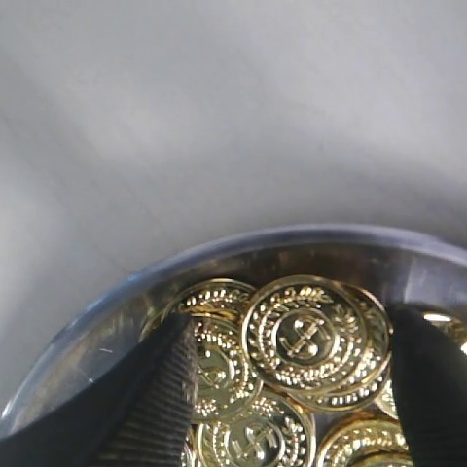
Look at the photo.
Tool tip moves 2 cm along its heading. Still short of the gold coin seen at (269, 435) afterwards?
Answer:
no
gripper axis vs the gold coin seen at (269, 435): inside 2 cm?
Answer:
no
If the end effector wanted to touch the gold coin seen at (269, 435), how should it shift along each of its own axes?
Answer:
left 0.7 cm, down 3.5 cm, forward 0.8 cm
